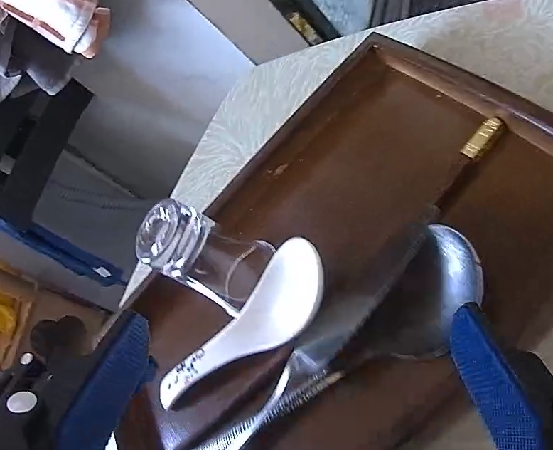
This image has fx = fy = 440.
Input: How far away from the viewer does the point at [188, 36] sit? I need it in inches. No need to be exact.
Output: 24in
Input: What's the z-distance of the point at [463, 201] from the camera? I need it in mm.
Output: 176mm
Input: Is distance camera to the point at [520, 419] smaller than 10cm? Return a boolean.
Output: True
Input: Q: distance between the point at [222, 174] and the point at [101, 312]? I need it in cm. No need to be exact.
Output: 103cm
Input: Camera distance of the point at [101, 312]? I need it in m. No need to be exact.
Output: 1.19m
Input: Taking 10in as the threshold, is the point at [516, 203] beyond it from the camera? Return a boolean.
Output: False
